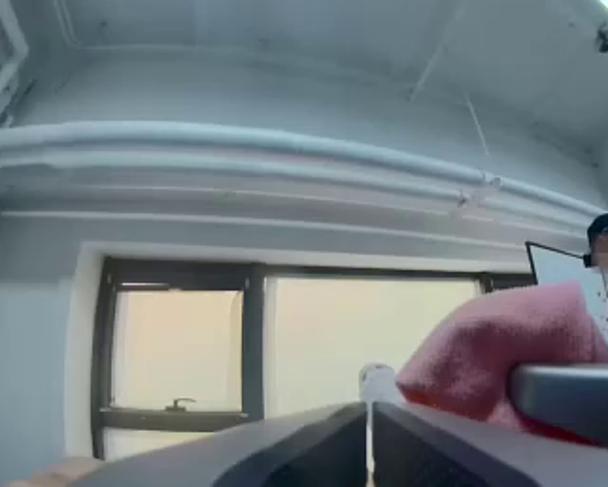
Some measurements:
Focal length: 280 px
distance from camera to the surface at (242, 87)? Answer in a sentence.
Answer:
It's 1.66 metres away.
What's the range from the camera to the surface at (269, 91)? Tell me briefly.
Answer:
Maybe 1.68 metres.
please estimate depth for the surface at (248, 236)
Tell me briefly.
Answer:
1.50 metres.
Which is closer to the camera if you compare the surface at (561, 110) and the surface at (369, 10)? Answer in a sentence.
Answer:
That would be the surface at (369, 10).
